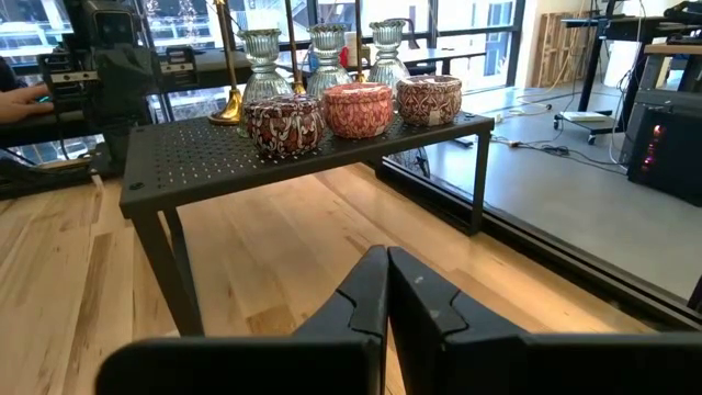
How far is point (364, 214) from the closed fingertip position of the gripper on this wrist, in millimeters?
359

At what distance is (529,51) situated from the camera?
16.283 feet

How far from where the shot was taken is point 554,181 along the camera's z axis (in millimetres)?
2495

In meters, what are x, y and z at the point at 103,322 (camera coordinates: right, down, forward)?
(-0.227, 0.110, 0.314)

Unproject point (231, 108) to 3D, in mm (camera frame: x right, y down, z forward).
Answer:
(-140, -101, 395)

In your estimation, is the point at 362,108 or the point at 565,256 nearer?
the point at 362,108

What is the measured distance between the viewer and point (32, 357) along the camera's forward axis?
0.283 m

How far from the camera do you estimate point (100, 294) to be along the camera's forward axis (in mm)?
348

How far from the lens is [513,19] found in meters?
4.765

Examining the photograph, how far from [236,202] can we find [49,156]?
0.598m

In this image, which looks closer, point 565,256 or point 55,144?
point 565,256

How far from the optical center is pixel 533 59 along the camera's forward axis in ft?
16.555

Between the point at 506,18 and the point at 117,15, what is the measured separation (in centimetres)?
530.2

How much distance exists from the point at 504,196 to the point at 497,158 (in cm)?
72.4

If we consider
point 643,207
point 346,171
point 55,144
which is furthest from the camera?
point 643,207

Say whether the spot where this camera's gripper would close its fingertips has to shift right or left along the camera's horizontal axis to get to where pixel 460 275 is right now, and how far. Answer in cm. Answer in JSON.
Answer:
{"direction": "right", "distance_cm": 9.0}

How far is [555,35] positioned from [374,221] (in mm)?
5797

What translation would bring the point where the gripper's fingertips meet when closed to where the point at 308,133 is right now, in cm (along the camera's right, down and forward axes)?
(-4.8, -6.9, 16.4)

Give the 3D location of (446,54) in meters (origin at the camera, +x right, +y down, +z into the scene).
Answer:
(0.767, -1.235, 3.023)

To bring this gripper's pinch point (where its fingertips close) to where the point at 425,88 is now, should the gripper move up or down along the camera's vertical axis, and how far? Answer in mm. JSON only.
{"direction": "up", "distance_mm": 117}

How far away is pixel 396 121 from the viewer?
35.1cm

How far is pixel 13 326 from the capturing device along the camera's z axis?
0.315 meters

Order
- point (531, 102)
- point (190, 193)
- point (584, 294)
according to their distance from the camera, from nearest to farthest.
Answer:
point (190, 193) → point (584, 294) → point (531, 102)

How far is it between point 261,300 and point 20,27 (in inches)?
126.30

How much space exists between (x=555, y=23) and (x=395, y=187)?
223.04 inches

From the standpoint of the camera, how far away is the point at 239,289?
0.346 metres

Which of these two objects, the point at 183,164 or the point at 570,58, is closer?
the point at 183,164
